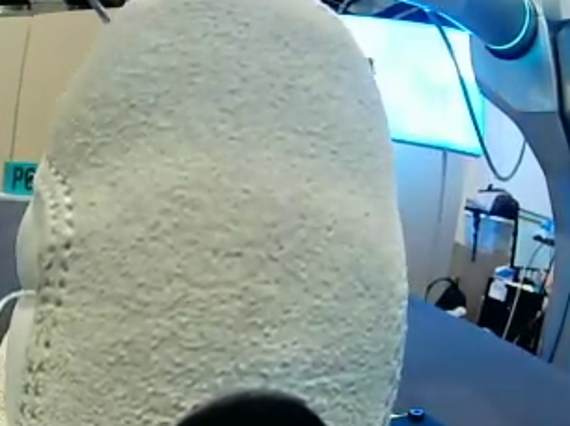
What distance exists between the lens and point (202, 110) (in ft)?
0.205

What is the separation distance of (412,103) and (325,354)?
6.469 feet

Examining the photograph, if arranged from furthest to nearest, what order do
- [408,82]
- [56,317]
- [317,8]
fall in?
[408,82] → [317,8] → [56,317]

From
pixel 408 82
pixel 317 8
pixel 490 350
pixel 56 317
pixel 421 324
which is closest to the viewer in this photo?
pixel 56 317

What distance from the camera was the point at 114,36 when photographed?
61mm

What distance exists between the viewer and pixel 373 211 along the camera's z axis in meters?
0.072

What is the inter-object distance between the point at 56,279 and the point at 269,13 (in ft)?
0.200

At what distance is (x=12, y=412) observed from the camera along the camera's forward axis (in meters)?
0.049

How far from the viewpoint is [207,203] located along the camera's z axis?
60 millimetres

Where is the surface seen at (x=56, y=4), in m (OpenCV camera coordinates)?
(-3.232, -3.389, 4.750)

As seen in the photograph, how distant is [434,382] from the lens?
0.223m

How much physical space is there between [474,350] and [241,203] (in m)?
0.308

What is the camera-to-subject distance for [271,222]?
0.205ft

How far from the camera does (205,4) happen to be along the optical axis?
64 millimetres

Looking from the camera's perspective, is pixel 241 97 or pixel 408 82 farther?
pixel 408 82

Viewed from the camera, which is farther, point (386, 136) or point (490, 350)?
point (490, 350)

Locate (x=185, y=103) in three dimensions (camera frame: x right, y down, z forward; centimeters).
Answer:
(-1.6, -1.8, 6.2)

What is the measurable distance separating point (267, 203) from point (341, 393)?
3.5 cm

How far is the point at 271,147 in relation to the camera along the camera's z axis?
0.214ft

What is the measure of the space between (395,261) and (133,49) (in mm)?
60

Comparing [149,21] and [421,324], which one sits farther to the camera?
[421,324]

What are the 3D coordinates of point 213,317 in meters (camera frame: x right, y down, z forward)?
(-0.011, 0.016, 0.058)

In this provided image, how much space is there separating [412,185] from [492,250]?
814 millimetres
